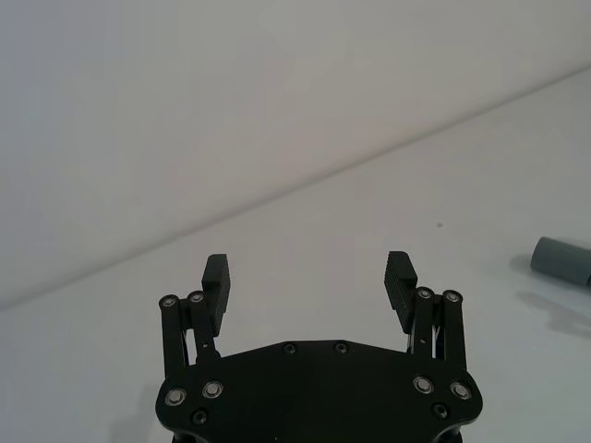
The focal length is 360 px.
What's the depth to pixel (88, 228)? A rough figure will do. Tell me briefly.
Answer:
39 centimetres or so.
Please compute the straight-line distance between pixel (88, 228) and pixel (441, 137). A rough figure will do. Answer in a sentence.
Answer:
I get 47 centimetres.
If I drew a straight line from pixel (64, 253) to pixel (198, 159), how long would it be? A rough figure will do. Tell me briefly.
Answer:
approx 18 centimetres
